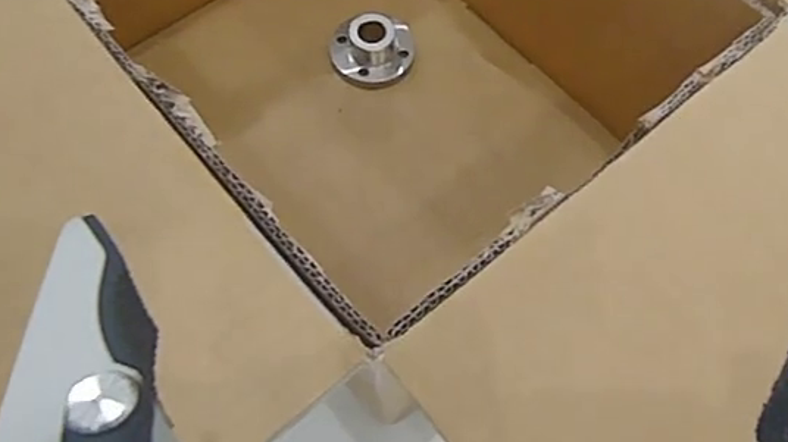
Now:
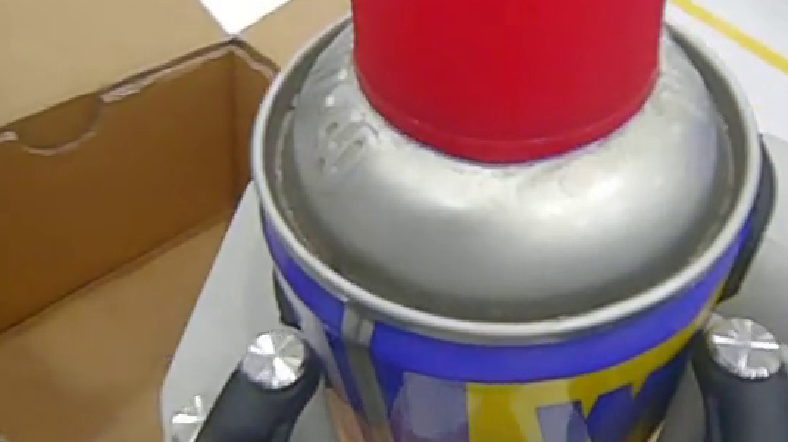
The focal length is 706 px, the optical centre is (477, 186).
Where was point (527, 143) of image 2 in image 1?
moved
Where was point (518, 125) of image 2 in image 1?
moved
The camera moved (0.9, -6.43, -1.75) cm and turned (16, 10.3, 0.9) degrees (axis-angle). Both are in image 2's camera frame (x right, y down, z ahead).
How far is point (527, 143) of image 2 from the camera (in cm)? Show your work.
Same point in image 1: it moved, so can't triangulate
Estimated depth ≈ 7.4 cm
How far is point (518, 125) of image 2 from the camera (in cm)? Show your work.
Same point in image 1: it moved, so can't triangulate
Estimated depth ≈ 7.3 cm
